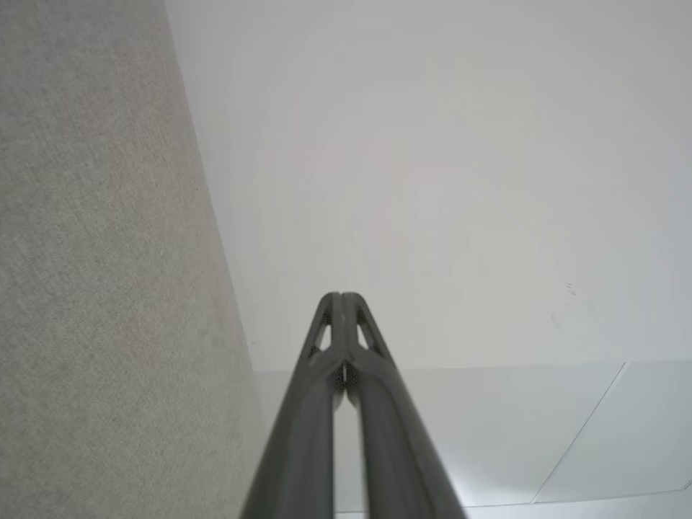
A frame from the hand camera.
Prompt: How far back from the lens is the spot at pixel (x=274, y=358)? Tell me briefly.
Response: About 84.0 cm.

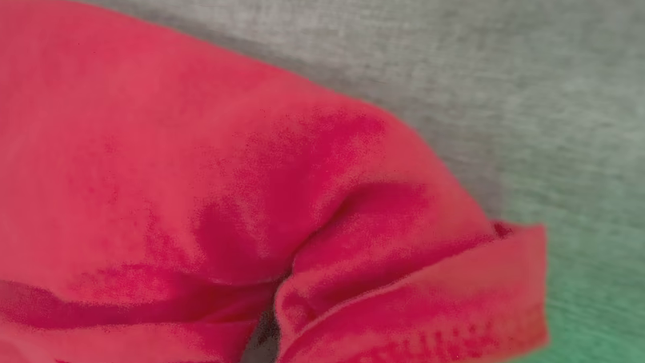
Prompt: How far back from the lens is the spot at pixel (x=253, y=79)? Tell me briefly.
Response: About 8.7 cm.

